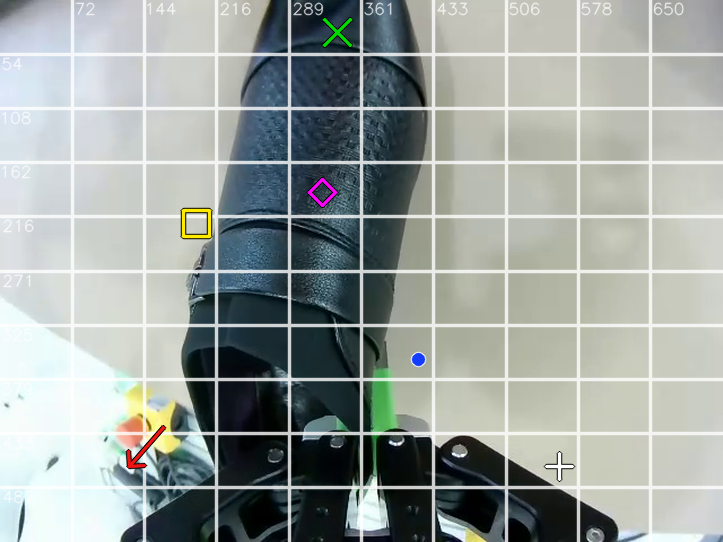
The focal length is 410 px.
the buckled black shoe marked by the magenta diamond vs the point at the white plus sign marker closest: the buckled black shoe marked by the magenta diamond
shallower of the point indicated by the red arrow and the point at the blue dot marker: the point at the blue dot marker
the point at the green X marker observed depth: 13.6 centimeters
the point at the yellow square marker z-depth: 26.7 centimeters
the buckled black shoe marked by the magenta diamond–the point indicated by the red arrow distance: 63.5 centimeters
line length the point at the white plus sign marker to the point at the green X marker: 27.7 centimeters
